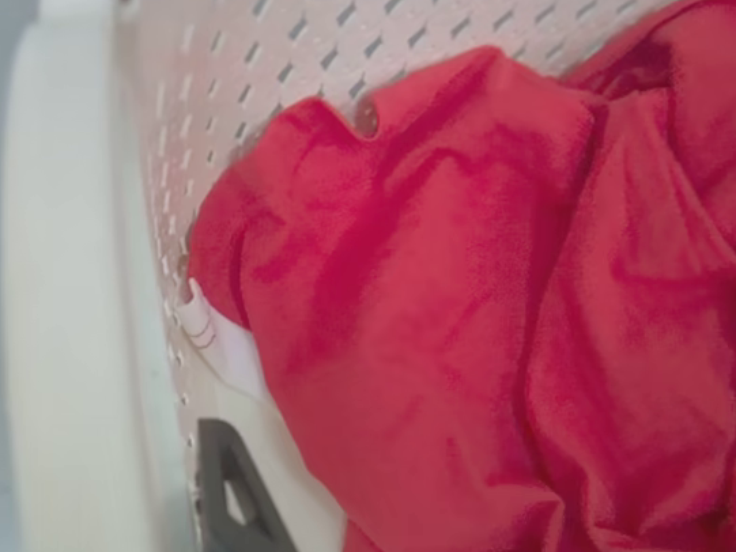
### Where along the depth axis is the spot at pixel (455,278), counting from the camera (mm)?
Approximately 209mm

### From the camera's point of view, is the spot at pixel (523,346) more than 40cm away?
No

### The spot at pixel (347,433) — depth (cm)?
Approximately 18.6cm

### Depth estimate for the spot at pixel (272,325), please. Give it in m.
Approximately 0.190m

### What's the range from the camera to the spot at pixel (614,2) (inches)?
Approximately 9.1in

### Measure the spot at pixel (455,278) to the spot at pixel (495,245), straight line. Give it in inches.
Approximately 0.7in

